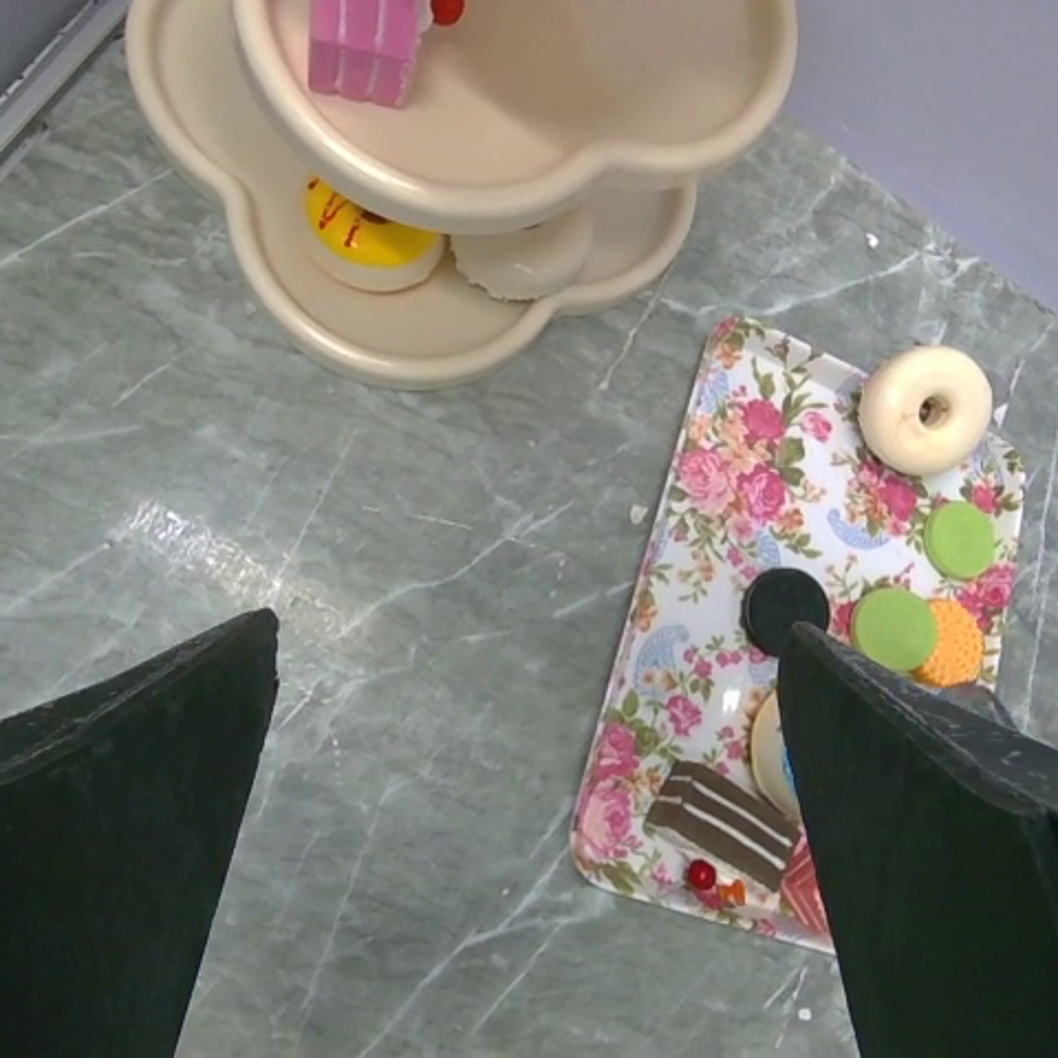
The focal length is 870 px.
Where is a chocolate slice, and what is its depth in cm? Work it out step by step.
Pixel: (710, 814)
Endpoints: (711, 853), (744, 791)
Apparent span = √((744 − 711)² + (853 − 791)²) = 70 px
Physical span ≈ 3.2 cm
Distance = focal length × physical span / apparent span = 870 × 3.2 / 70 = 39.8 cm
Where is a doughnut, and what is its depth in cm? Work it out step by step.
Pixel: (926, 406)
Endpoints: (878, 457), (973, 362)
Apparent span = √((973 − 878)² + (457 − 362)²) = 134 px
Physical span ≈ 6.9 cm
Distance = focal length × physical span / apparent span = 870 × 6.9 / 134 = 44.8 cm
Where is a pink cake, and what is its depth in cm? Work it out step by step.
Pixel: (364, 42)
Endpoints: (309, 54), (415, 54)
Apparent span = 415 − 309 = 106 px
Physical span ≈ 3.3 cm
Distance = focal length × physical span / apparent span = 870 × 3.3 / 106 = 27.1 cm
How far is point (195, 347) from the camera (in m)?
0.387
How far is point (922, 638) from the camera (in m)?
0.451
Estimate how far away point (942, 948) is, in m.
0.084
